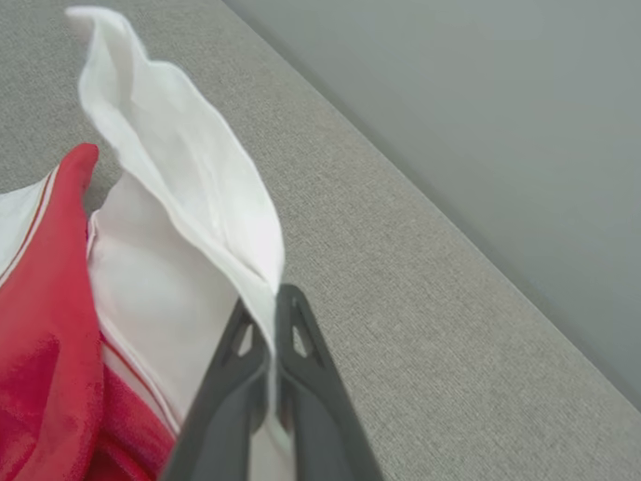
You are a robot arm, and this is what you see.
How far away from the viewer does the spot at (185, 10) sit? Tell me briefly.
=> About 37.2 cm from the camera.
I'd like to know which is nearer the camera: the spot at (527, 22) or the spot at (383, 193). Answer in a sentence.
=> It's the spot at (383, 193).
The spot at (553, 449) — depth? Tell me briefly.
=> Roughly 28.2 cm.
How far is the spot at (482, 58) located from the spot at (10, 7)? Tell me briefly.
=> Roughly 42.7 cm in a straight line.
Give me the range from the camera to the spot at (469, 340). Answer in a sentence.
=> It's about 30.0 cm away.
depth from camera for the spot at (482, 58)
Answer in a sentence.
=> I'd say 48.5 cm.
